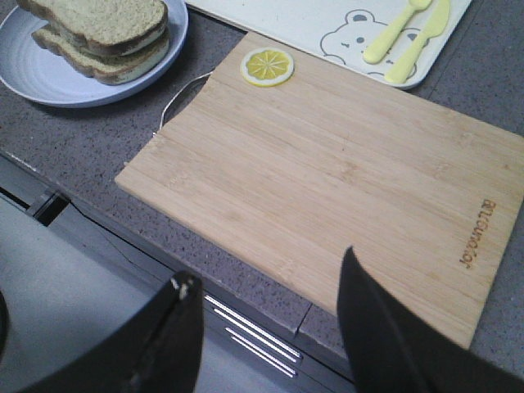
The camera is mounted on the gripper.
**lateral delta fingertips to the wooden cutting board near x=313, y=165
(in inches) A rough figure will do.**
2 inches right

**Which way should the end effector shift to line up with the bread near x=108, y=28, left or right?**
Left

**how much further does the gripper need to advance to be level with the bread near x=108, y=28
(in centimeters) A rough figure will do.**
36 centimeters

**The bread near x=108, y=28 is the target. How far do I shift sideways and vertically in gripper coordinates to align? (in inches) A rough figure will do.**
7 inches left and 3 inches up

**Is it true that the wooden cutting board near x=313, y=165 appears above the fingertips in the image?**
Yes

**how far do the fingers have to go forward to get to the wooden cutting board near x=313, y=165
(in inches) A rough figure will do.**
10 inches

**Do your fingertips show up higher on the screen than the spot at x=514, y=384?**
Yes

